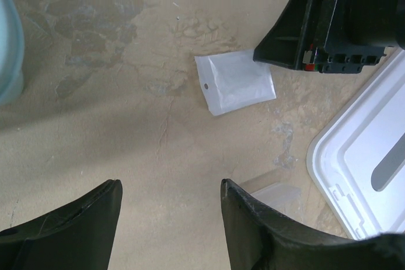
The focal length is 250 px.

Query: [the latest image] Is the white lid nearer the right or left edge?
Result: Right
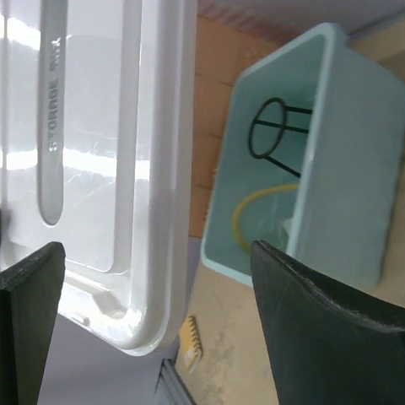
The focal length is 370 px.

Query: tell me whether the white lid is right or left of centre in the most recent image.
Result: Left
